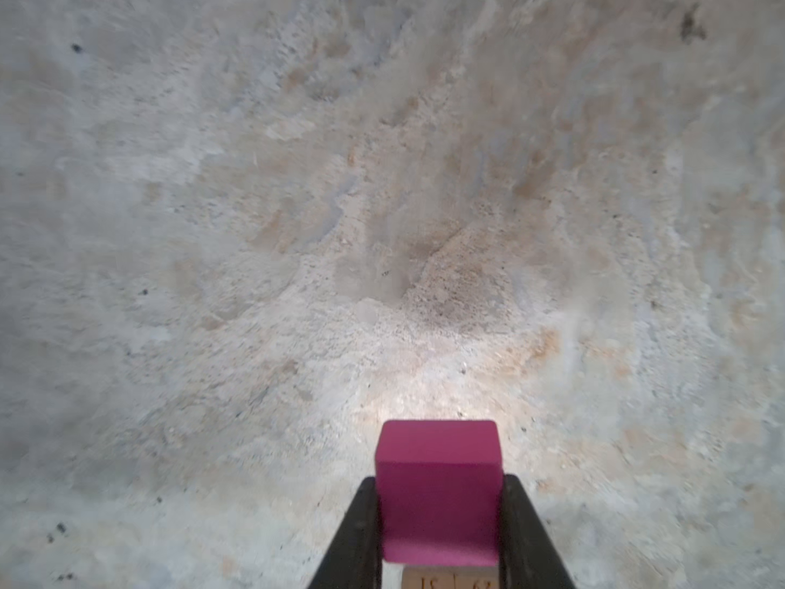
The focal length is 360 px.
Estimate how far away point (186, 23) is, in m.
0.121
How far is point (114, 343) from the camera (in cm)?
14.7
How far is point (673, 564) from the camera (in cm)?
17.4
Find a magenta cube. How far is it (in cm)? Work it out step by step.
Location: (436, 459)
Edge pixels: (377, 492), (500, 493)
Apparent size = √((500 − 377)² + (493 − 492)²) = 123 px
Physical size ≈ 2.9 cm
Distance = focal length × physical size / apparent size = 360 × 2.9 / 123 = 8.5 cm
